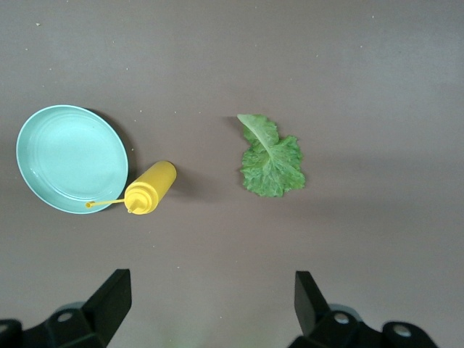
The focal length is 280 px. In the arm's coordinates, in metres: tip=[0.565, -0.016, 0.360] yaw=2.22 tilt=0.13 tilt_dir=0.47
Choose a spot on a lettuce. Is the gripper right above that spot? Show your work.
Lettuce: pixel (270, 156)
Where the gripper would land: (230, 159)
Offset right in the image ≈ 0.070 m
Offset up in the image ≈ 0.006 m
Image right, in the arm's axes = (cos(yaw), sin(yaw)) = (cos(2.22), sin(2.22)) = (-0.605, 0.797)
Image up, in the arm's axes = (-sin(yaw), cos(yaw)) = (-0.797, -0.605)
Move = offset right × image right + offset up × image up = 0.070 × (-0.605, 0.797) + 0.006 × (-0.797, -0.605) = (-0.047, 0.052) m
Goal = tip + move = (0.565, -0.016) + (-0.047, 0.052) = (0.518, 0.036) m
Length of the move = √((-0.047)² + 0.052²) = 0.070 m
Lined up (within 0.02 m)? 0.070 ≥ 0.02, so no
